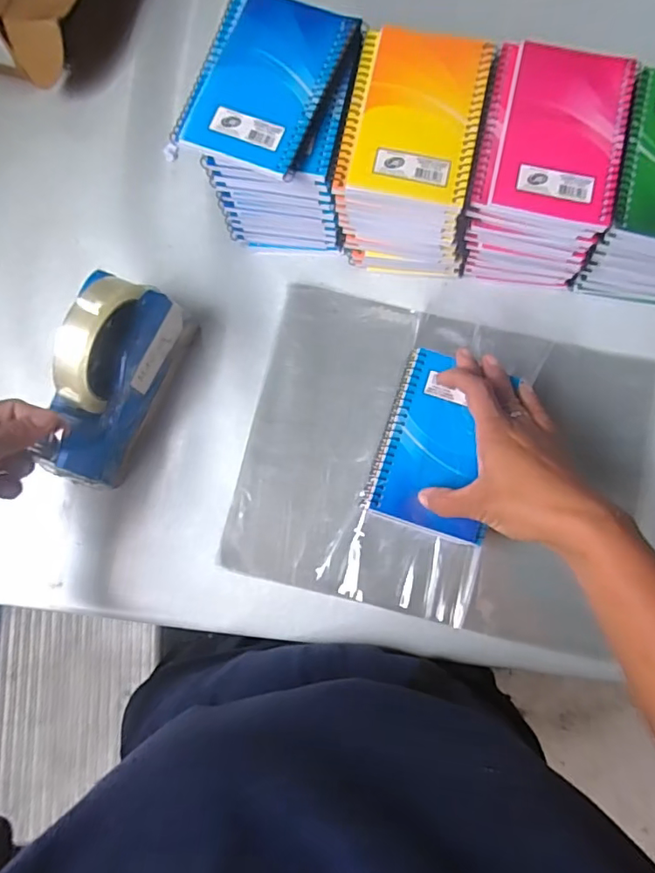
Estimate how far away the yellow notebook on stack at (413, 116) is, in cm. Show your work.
Endpoints: (432, 34), (399, 197)
Physical size ≈ 11.7 cm
Size in pixels = √((432 − 399)² + (197 − 34)²) = 166 px
Focal length ≈ 540 px
Distance = focal length × physical size / size in pixels = 540 × 11.7 / 166 = 38.1 cm
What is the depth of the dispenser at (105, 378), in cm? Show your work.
Endpoints: (153, 288), (55, 475)
Physical size ≈ 16.0 cm
Size in pixels = √((153 − 55)² + (475 − 288)²) = 211 px
Distance = focal length × physical size / size in pixels = 540 × 16.0 / 211 = 40.9 cm
